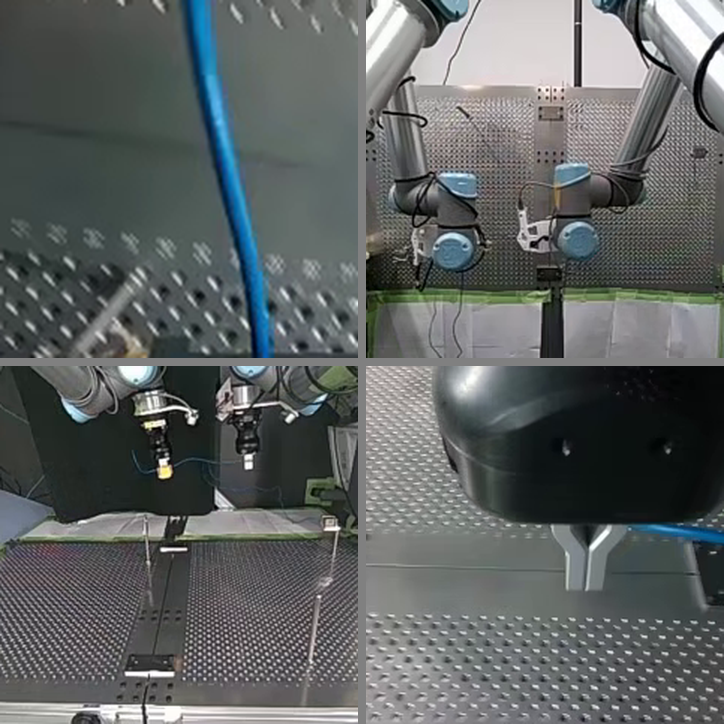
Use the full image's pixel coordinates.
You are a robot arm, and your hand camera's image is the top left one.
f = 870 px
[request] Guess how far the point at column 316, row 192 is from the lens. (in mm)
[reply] 452
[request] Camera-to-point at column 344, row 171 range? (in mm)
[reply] 448
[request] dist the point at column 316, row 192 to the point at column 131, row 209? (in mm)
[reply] 100
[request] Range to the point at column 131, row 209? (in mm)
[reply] 473
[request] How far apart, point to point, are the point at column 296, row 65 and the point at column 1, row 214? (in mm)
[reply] 179
